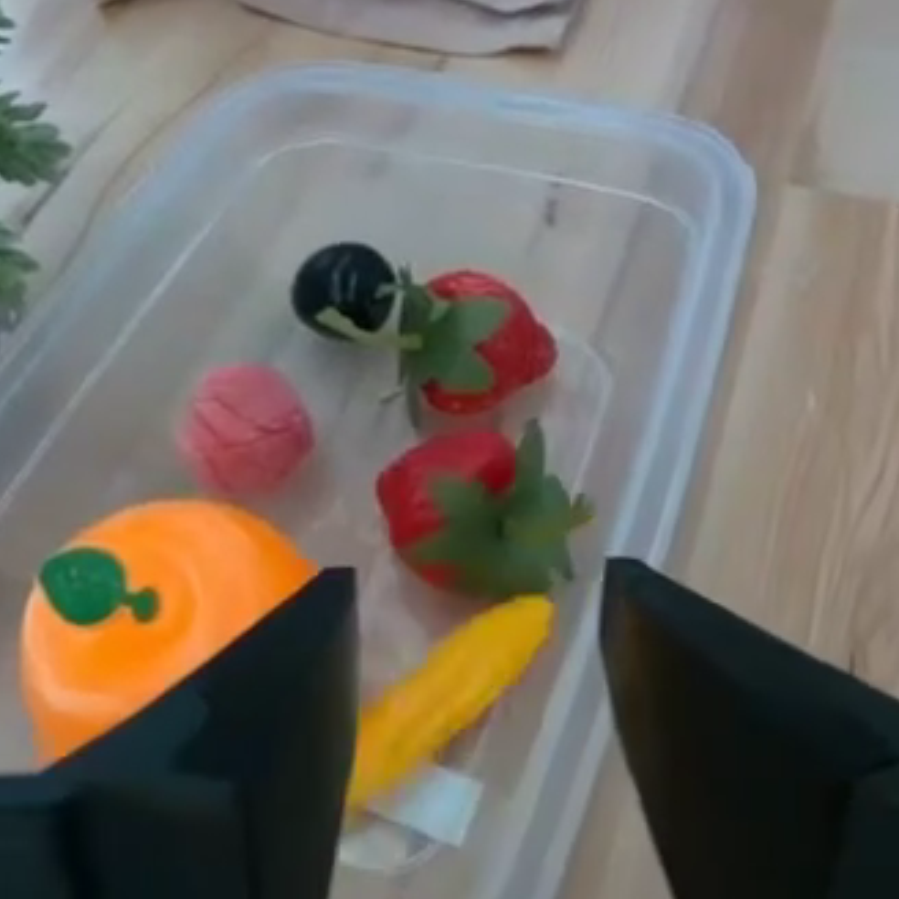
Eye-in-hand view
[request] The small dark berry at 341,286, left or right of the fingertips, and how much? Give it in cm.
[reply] Maybe 2.3 cm left.
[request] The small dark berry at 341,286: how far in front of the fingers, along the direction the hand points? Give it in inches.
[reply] 4.6 in along the approach axis.
